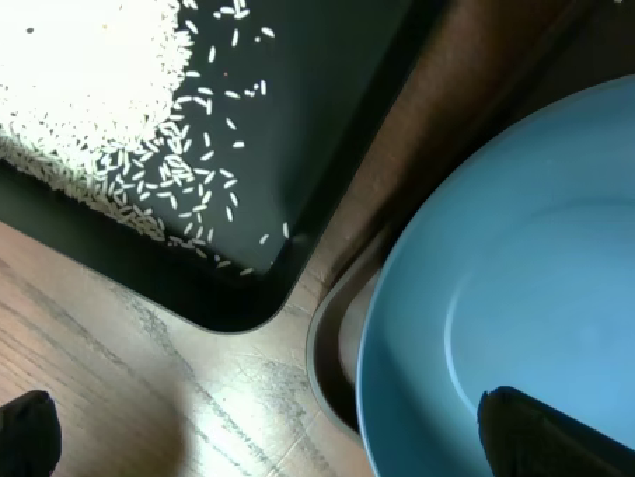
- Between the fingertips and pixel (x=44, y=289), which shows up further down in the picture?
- The fingertips.
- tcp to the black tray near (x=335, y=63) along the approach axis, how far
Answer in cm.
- 12.9 centimeters.
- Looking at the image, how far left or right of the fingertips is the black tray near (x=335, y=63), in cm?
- Right: 2.9 centimeters.
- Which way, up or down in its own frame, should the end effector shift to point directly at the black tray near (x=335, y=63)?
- Up.
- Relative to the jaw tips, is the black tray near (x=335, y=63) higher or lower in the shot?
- Higher.
